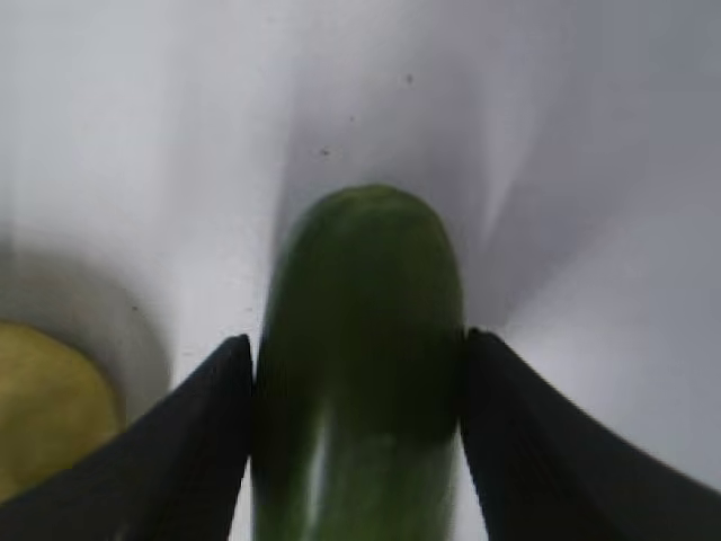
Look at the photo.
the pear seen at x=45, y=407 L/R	left
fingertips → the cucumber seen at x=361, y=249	0.029 m
